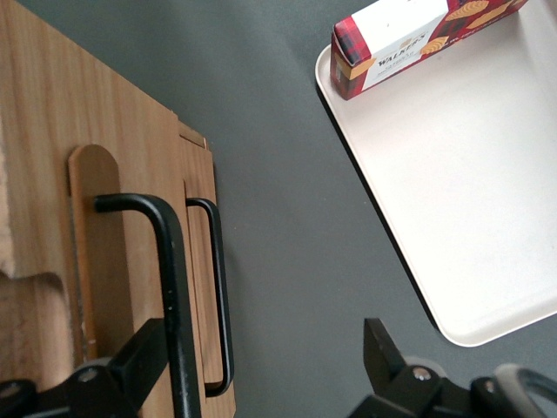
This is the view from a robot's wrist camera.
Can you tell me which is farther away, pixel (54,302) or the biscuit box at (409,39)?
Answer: The biscuit box at (409,39).
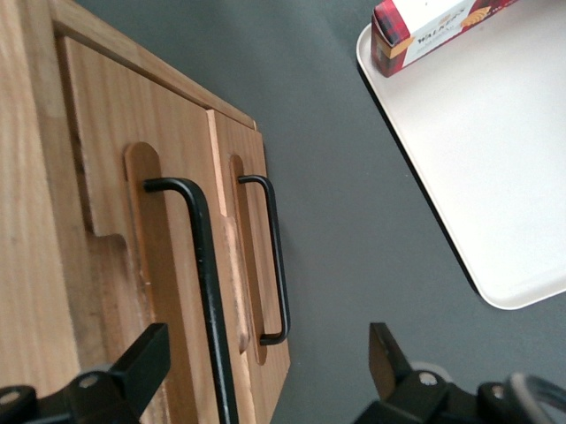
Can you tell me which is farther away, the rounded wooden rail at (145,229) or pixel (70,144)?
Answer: The rounded wooden rail at (145,229).
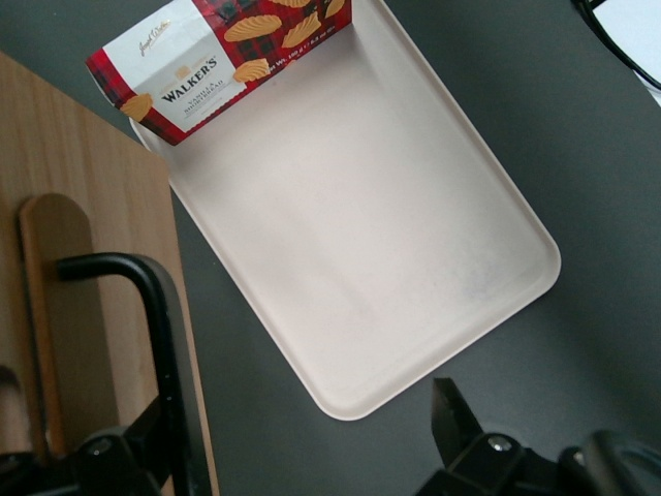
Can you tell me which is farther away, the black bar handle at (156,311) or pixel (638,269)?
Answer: Pixel (638,269).
